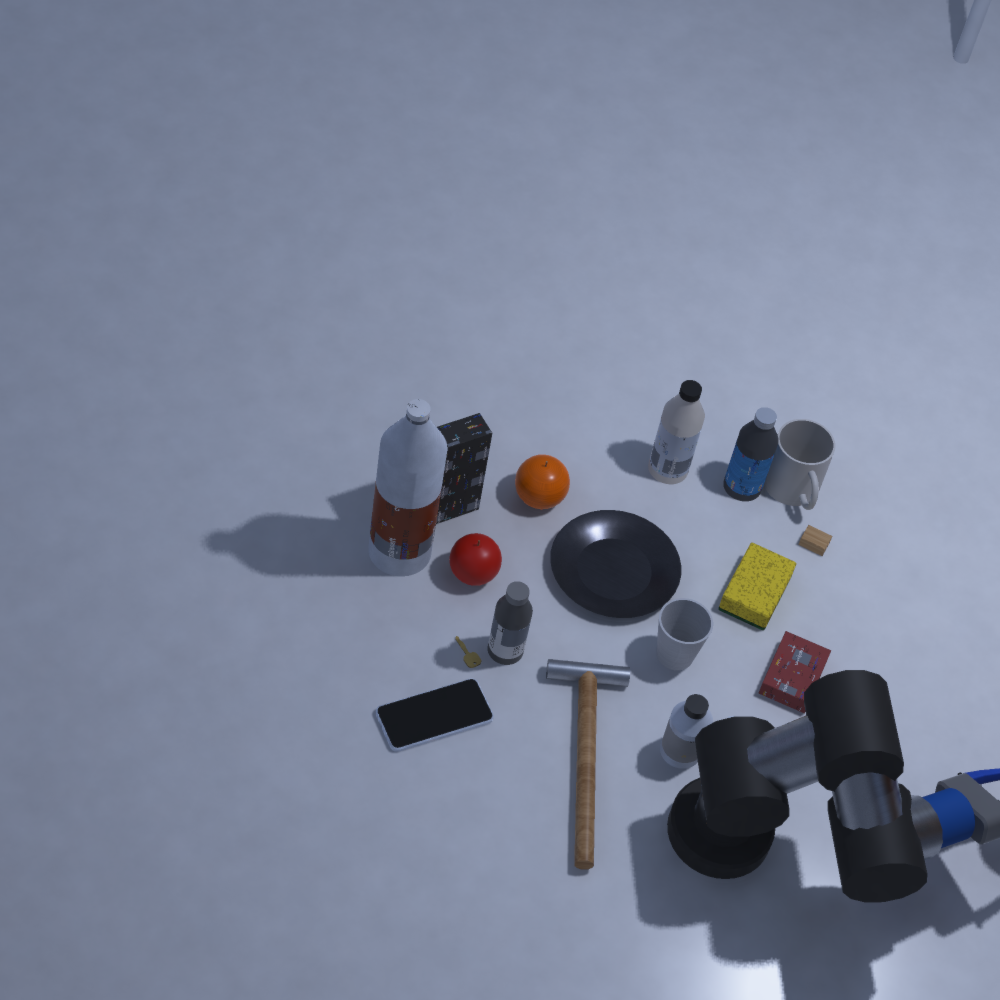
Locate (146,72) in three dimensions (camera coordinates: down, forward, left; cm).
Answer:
(-69.9, 346.6, 57.8)

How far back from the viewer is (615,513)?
300.4cm

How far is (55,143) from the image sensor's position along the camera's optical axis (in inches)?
131.65

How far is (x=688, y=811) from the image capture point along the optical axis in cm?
270.5

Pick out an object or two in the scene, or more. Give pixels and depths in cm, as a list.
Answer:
- cup (682, 632): 289.1 cm
- block (815, 540): 301.6 cm

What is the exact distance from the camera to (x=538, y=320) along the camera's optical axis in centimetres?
323.5

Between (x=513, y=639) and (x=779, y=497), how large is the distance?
50.6 centimetres

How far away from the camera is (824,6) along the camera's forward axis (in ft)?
12.37

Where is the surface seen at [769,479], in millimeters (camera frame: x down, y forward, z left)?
(-30, 3066, -390)

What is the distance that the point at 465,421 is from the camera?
287.1cm

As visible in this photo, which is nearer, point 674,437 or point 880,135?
point 674,437

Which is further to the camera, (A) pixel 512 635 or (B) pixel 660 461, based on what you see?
(B) pixel 660 461

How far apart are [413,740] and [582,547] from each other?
0.40 meters

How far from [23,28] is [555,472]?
1.25 metres

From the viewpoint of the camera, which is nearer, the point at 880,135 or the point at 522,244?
the point at 522,244

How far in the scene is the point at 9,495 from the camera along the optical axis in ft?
9.59

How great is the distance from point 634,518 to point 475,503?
227 millimetres

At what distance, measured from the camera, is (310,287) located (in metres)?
3.22
